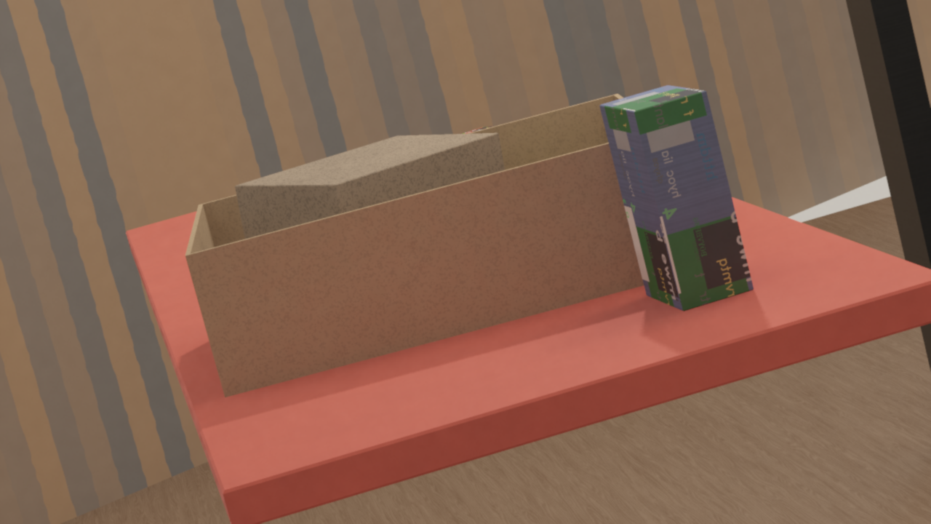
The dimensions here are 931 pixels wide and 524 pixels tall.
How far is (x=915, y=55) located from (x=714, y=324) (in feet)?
8.158

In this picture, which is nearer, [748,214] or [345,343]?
[345,343]

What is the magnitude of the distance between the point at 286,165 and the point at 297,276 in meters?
3.927

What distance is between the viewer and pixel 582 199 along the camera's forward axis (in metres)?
1.979

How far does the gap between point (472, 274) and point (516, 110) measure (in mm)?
4328

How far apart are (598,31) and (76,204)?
160.0cm

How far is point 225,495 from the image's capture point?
5.516 feet

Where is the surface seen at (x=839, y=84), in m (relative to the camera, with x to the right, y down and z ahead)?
(1.063, -0.503, 6.973)

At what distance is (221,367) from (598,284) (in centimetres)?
31.2

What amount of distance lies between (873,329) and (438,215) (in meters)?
0.393

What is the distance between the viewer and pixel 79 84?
5557 mm

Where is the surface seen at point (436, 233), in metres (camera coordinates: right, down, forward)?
(-0.024, -0.023, 1.975)

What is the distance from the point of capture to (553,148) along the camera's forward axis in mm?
2270

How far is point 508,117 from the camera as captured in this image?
6.276 meters

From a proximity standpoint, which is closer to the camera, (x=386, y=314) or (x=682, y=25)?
(x=386, y=314)

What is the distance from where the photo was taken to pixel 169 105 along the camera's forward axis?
5694 mm

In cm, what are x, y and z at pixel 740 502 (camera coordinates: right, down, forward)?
(48.9, 42.9, 437.8)

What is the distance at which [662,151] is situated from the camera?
184.3 cm

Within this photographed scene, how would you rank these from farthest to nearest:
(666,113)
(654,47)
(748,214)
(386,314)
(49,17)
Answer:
(654,47) > (49,17) > (748,214) > (386,314) > (666,113)

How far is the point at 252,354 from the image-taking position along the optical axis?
1980 mm

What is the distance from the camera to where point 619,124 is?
188.3 centimetres

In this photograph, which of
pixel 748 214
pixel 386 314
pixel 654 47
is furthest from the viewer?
pixel 654 47
